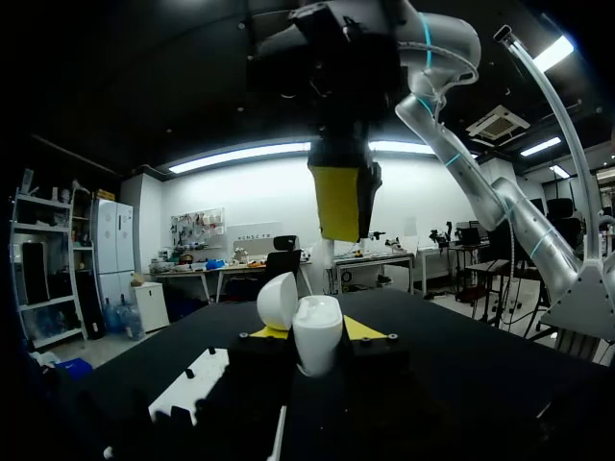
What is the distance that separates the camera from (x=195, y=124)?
8.578 feet

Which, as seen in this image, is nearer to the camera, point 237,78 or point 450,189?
point 237,78

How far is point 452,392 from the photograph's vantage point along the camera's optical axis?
0.463 ft

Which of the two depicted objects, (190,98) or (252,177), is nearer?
(190,98)

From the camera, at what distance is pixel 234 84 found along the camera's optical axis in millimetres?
2015

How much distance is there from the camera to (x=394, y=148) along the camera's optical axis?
3040mm

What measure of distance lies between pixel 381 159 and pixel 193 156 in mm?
3258

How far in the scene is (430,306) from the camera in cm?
43.4

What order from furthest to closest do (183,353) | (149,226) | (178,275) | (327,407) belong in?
(149,226) > (178,275) > (183,353) > (327,407)

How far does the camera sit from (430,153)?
10.309ft

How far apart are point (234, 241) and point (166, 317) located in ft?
5.36

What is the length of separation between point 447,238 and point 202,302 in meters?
3.81

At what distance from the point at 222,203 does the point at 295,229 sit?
1362 mm

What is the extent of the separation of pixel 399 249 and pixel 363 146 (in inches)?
98.41

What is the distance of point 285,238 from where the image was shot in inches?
83.34

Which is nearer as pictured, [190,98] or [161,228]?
[190,98]

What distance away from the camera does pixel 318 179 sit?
0.09 meters

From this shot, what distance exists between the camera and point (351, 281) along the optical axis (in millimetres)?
2912

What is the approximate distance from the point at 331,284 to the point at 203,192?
2719mm

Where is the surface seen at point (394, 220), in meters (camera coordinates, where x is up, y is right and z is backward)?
(0.351, 1.188, -3.158)

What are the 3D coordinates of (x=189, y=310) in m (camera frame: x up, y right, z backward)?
(-0.944, -1.807, -2.235)

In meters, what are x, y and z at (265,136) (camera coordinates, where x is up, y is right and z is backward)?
(1.623, -0.865, -2.748)

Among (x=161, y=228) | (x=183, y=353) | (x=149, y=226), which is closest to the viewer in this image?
(x=183, y=353)
